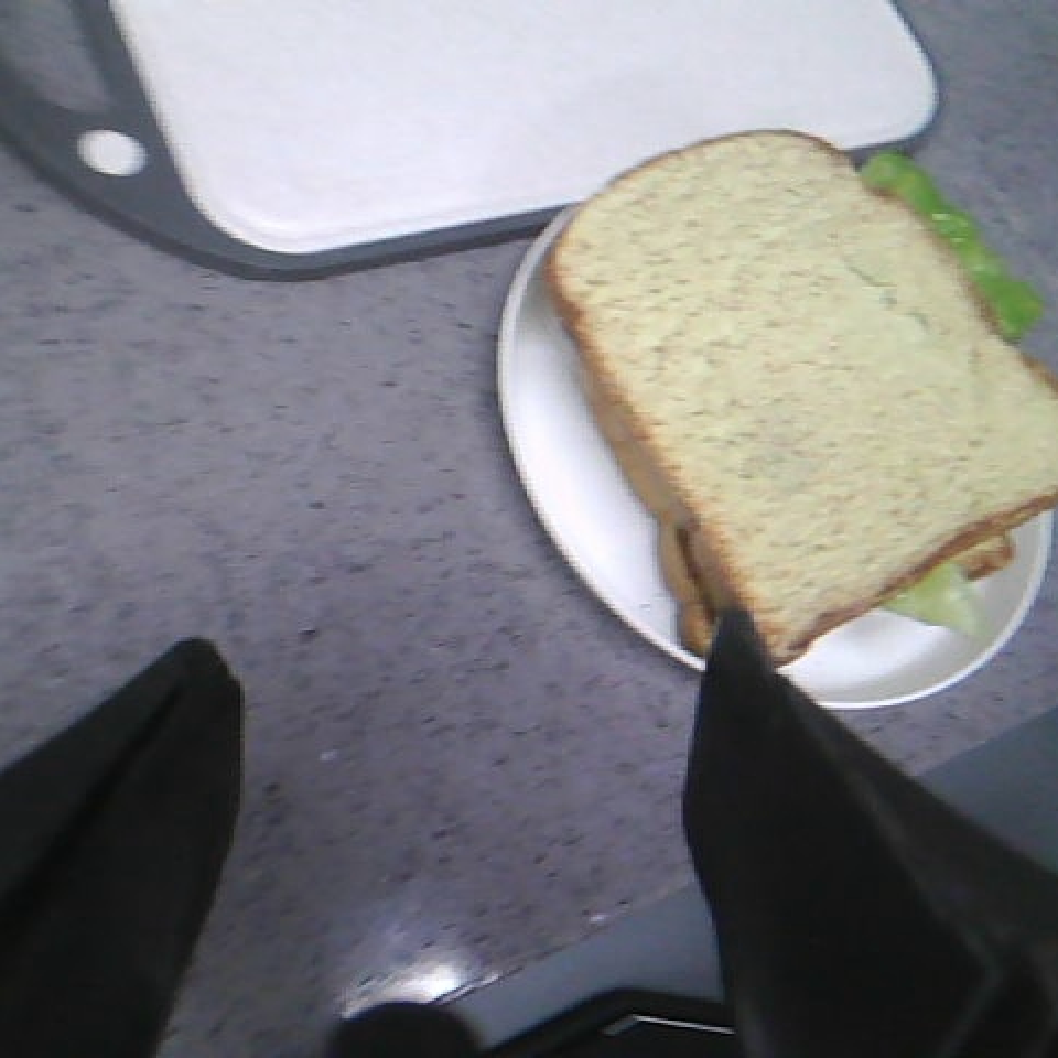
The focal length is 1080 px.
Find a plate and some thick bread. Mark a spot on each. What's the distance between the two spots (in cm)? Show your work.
Plate: pixel (884, 660), depth: about 33.1 cm
Thick bread: pixel (812, 402), depth: about 29.3 cm
Difference in the image plane: about 8.3 cm
Depth difference = 33.1 - 29.3 = 3.8 cm
Total distance = sqrt(difference in the image plane^2 + depth difference^2) = sqrt(8.3^2 + 3.8^2) = 9.1 cm
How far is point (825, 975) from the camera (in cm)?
8.6
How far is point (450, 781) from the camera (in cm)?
28.7
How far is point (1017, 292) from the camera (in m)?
0.346
